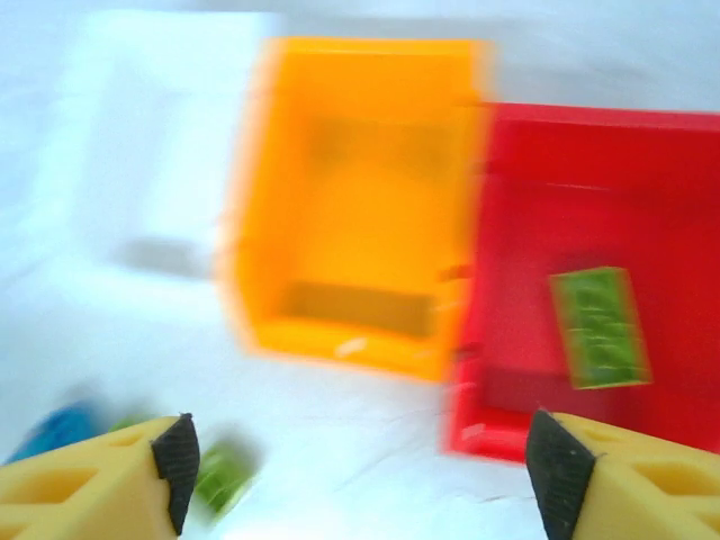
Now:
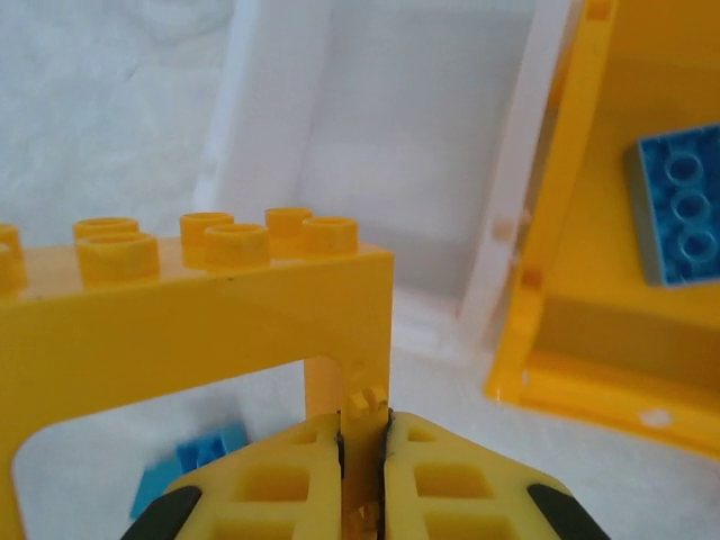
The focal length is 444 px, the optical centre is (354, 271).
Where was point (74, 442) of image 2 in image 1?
out of view
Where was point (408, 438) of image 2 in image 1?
on the gripper
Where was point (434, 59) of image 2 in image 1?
[225, 134]
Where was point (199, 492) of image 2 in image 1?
on the gripper
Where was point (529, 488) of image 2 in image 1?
on the gripper
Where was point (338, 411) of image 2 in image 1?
moved
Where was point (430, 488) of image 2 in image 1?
on the gripper
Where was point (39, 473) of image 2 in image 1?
out of view
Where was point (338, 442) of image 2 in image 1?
on the gripper
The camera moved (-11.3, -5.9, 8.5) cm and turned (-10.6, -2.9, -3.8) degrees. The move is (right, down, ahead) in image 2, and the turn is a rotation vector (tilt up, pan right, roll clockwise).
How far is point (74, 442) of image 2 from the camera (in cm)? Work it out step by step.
Same point in image 1: out of view, so can't triangulate
Estimated depth ≈ 28.0 cm
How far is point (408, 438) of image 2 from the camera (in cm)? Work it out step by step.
Same point in image 1: it moves with the camera, so can't triangulate
Estimated depth ≈ 7.9 cm
